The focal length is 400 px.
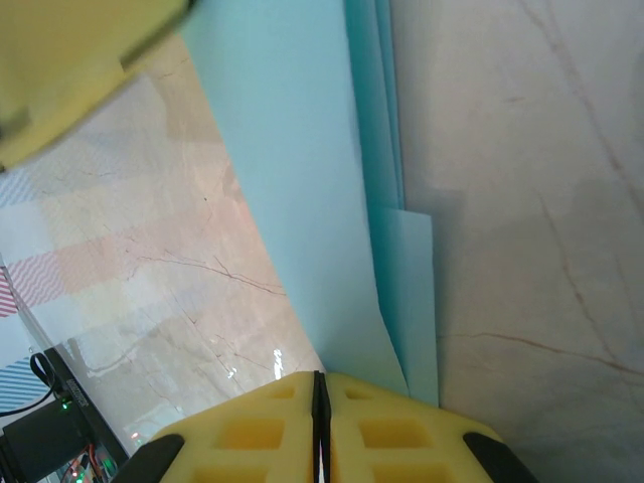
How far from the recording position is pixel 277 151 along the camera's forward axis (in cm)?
8.0

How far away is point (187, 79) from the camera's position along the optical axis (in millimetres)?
93

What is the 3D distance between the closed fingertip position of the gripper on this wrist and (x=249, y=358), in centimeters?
3.4

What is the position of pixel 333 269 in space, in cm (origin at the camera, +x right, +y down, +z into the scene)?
(0.3, 0.5, 8.0)

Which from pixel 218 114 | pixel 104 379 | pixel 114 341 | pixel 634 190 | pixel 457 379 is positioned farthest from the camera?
pixel 104 379

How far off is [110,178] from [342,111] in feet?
0.386

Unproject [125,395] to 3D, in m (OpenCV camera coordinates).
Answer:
(-0.130, 0.104, 0.266)

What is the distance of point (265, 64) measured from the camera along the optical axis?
0.244 ft

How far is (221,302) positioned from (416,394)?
65 millimetres

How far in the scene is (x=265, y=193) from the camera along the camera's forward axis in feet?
0.286

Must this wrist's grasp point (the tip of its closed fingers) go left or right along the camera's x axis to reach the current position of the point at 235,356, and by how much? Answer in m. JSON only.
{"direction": "left", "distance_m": 0.027}

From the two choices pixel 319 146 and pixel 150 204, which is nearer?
pixel 319 146

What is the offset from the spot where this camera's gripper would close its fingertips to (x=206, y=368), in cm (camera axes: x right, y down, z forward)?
(-4.2, 1.1, 5.3)

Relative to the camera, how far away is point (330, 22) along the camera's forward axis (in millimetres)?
61

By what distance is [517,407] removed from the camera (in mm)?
61

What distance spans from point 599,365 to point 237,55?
0.080 metres

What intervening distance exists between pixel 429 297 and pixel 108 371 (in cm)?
28.5

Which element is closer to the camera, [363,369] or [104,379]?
[363,369]

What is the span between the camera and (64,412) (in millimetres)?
389

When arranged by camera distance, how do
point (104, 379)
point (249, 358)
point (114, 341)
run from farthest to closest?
point (104, 379) → point (114, 341) → point (249, 358)

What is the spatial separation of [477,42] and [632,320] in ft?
0.124

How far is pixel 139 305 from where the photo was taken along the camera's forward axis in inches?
6.92

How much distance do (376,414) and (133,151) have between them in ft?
0.356

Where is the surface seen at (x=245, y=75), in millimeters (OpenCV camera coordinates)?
(-15, -34, 79)

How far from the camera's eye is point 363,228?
0.071 m

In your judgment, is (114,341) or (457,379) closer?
(457,379)

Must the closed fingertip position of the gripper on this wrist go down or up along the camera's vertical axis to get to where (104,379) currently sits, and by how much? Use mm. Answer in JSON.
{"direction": "down", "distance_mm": 70}
